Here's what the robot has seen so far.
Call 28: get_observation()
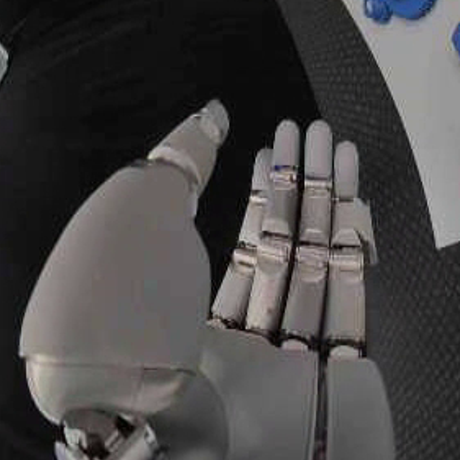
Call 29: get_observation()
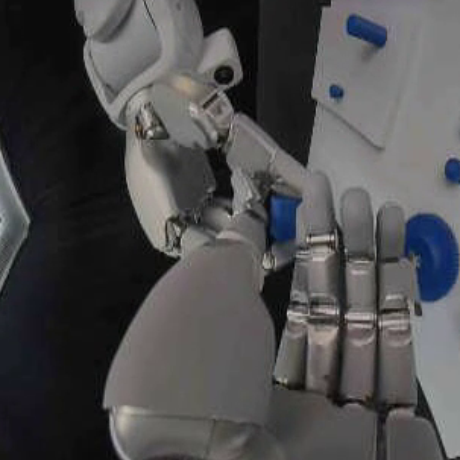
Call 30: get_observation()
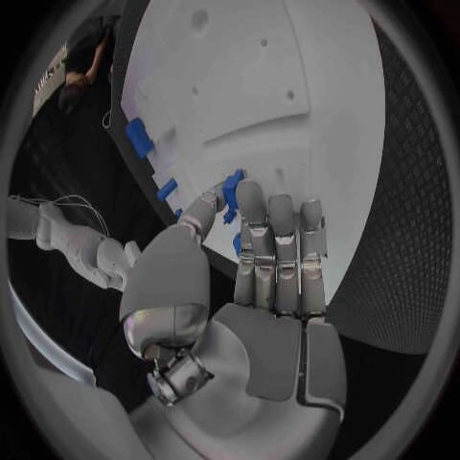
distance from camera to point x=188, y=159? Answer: Approximately 0.174 m.
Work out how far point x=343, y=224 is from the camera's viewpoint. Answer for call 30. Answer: Approximately 0.095 m.
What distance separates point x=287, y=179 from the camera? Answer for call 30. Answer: Approximately 0.101 m.
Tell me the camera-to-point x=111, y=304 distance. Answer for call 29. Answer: Approximately 0.889 m.
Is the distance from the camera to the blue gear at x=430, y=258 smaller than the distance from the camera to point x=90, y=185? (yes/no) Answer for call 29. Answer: Yes.
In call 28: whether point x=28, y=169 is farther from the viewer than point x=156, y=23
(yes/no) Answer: No.
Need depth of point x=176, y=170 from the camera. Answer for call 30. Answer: Approximately 0.187 m.
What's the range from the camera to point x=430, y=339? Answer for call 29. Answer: Approximately 0.117 m.
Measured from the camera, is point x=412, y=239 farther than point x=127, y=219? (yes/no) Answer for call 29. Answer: No.
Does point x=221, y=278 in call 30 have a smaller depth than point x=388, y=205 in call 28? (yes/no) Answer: No.
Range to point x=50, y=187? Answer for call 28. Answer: Approximately 0.757 m.
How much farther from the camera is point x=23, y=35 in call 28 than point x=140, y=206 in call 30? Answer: 0.418 m.
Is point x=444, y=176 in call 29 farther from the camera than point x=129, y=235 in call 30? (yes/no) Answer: No.
